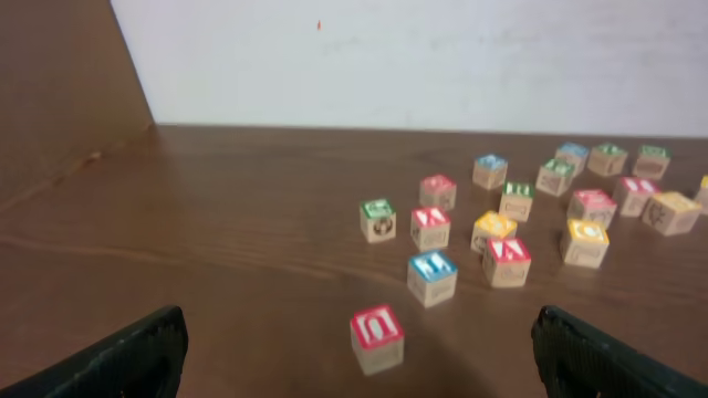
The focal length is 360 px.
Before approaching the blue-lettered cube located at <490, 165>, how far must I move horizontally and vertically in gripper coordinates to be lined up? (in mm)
160 mm right, 80 mm down
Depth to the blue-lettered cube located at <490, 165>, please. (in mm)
about 429 mm
